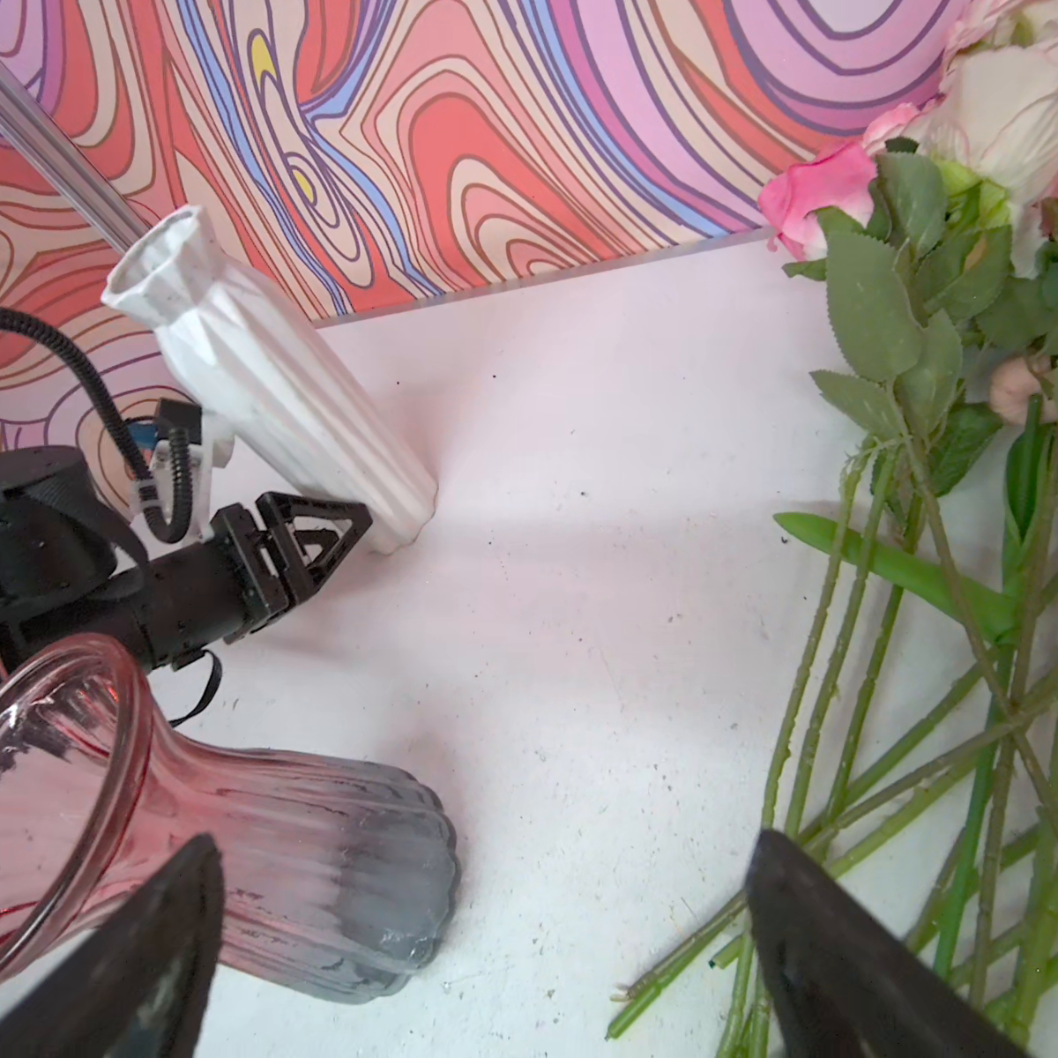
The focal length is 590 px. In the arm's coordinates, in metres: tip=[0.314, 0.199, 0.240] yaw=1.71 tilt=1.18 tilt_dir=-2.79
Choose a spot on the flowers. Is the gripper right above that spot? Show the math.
Flowers: at (1036, 460)
Going straight down, the gripper lands at: (701, 957)
Offset right in the picture ≈ 0.191 m
Offset up in the picture ≈ 0.165 m
Picture right, in the arm's axes = (cos(yaw), sin(yaw)) = (cos(1.71), sin(1.71)) = (-0.139, 0.990)
Picture up, in the arm's axes = (-sin(yaw), cos(yaw)) = (-0.990, -0.139)
Move = offset right × picture right + offset up × picture up = 0.191 × (-0.139, 0.990) + 0.165 × (-0.990, -0.139) = (-0.190, 0.166) m
Target = tip + move = (0.314, 0.199) + (-0.190, 0.166) = (0.124, 0.365) m
Length of the move = √((-0.190)² + 0.166²) = 0.252 m
Lined up (within 0.02 m)? 0.252 ≥ 0.02, so no
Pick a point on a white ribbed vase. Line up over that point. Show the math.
White ribbed vase: at (286, 385)
Going straight down, the gripper lands at: (701, 957)
Offset right in the picture ≈ -0.155 m
Offset up in the picture ≈ 0.265 m
Picture right, in the arm's axes = (cos(yaw), sin(yaw)) = (cos(1.71), sin(1.71)) = (-0.139, 0.990)
Picture up, in the arm's axes = (-sin(yaw), cos(yaw)) = (-0.990, -0.139)
Move = offset right × picture right + offset up × picture up = -0.155 × (-0.139, 0.990) + 0.265 × (-0.990, -0.139) = (-0.241, -0.190) m
Target = tip + move = (0.314, 0.199) + (-0.241, -0.190) = (0.073, 0.009) m
Length of the move = √((-0.241)² + (-0.190)²) = 0.307 m
Lined up before the move (within 0.02 m)? 0.307 ≥ 0.02, so no
